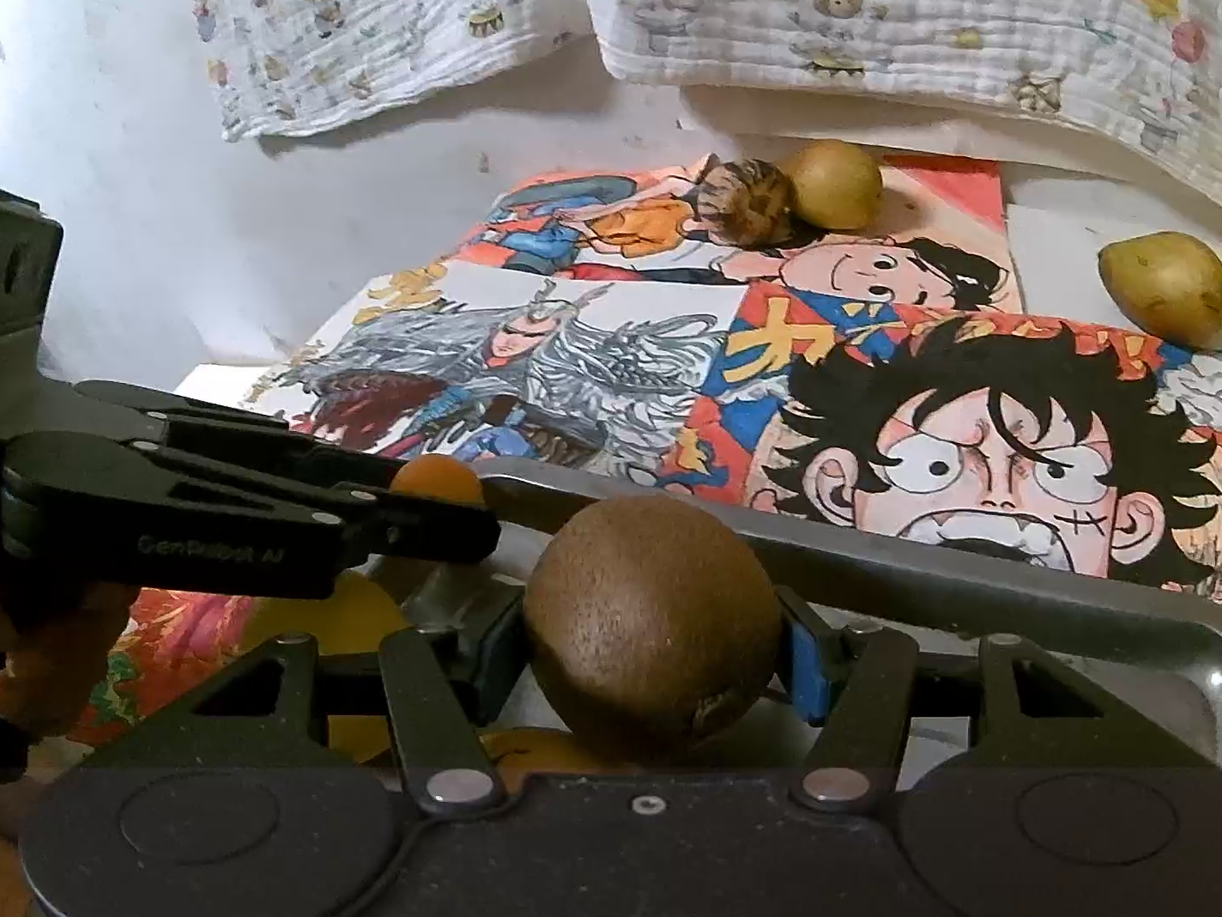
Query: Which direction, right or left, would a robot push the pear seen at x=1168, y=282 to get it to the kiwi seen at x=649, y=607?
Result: left
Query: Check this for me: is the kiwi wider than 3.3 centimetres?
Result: yes
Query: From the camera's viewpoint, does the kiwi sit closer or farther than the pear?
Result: closer
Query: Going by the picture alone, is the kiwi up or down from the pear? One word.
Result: down
